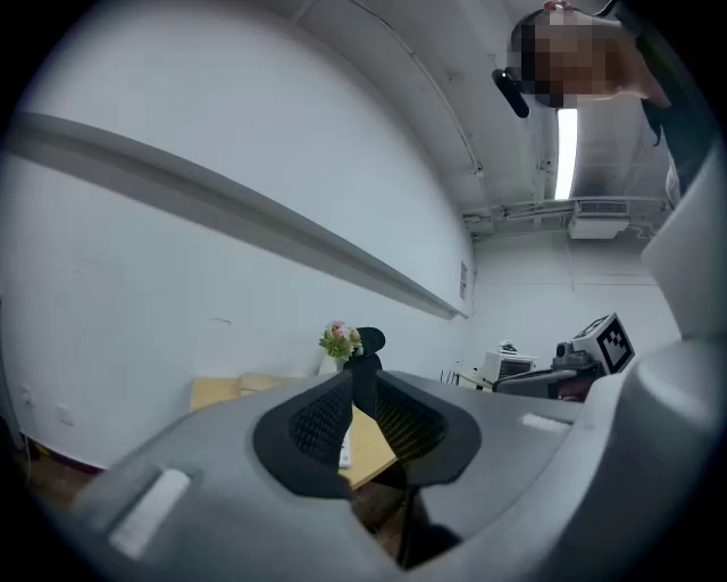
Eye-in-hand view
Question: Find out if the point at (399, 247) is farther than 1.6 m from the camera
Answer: No.

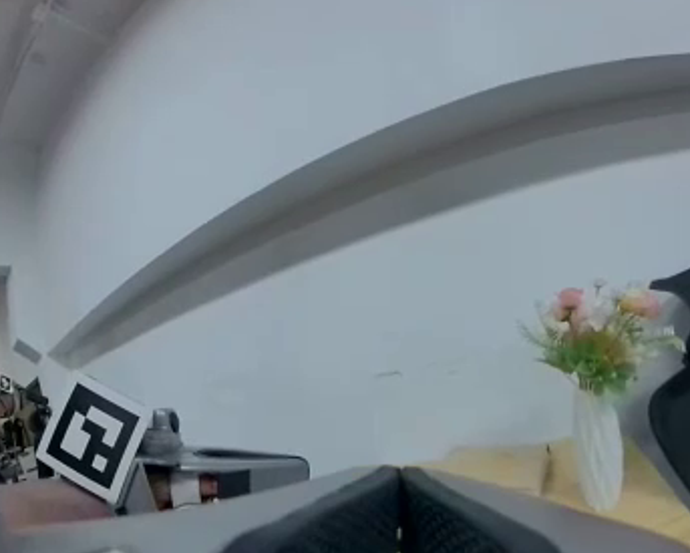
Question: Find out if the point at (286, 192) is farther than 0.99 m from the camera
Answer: No.

